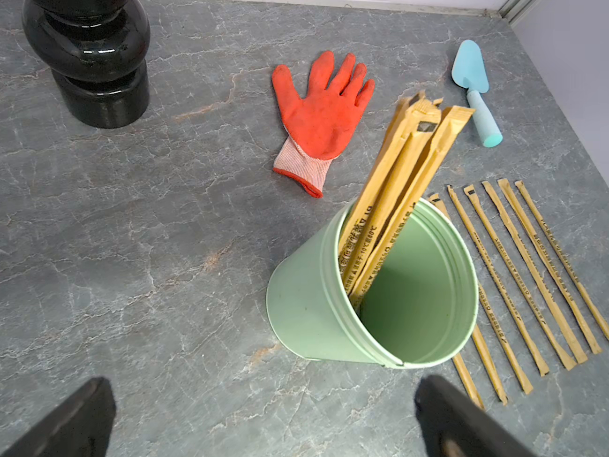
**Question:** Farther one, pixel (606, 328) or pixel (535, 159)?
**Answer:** Pixel (535, 159).

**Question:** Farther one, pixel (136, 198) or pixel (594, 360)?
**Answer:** Pixel (594, 360).

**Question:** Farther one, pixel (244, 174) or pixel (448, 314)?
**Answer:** Pixel (244, 174).

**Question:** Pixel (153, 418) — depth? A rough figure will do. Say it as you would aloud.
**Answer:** Two hundred fifty-nine millimetres.

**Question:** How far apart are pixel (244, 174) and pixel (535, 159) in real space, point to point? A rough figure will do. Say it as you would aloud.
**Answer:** Four hundred ninety-one millimetres.

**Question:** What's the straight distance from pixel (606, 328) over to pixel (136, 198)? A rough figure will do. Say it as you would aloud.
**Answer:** Six hundred twenty-two millimetres.

